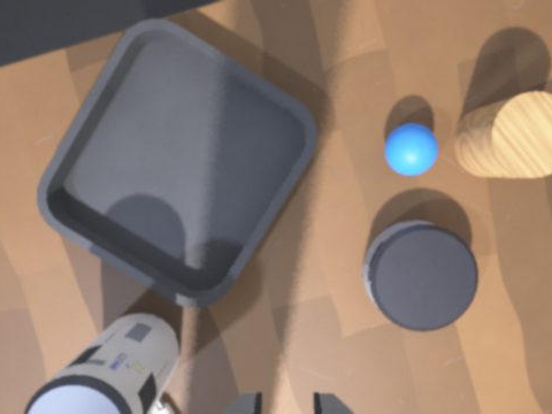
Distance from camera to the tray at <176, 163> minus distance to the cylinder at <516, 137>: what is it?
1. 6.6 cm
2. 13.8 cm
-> 1
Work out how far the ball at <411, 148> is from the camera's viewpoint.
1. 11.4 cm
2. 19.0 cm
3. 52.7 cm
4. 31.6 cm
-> 4
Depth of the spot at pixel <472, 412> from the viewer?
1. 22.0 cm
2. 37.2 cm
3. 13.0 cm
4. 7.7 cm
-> 2
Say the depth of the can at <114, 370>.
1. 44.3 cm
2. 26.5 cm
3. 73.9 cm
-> 2
